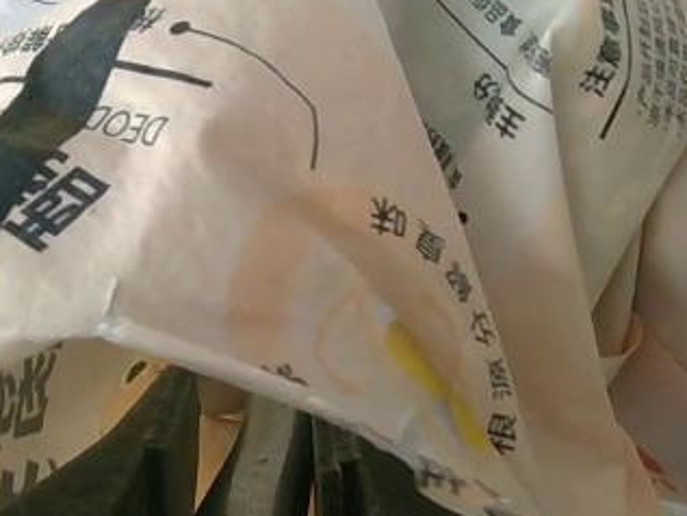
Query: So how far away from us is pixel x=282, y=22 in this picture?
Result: 10.6 centimetres
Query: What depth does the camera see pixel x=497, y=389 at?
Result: 10.3 centimetres
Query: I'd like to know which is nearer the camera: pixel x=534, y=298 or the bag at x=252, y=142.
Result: The bag at x=252, y=142
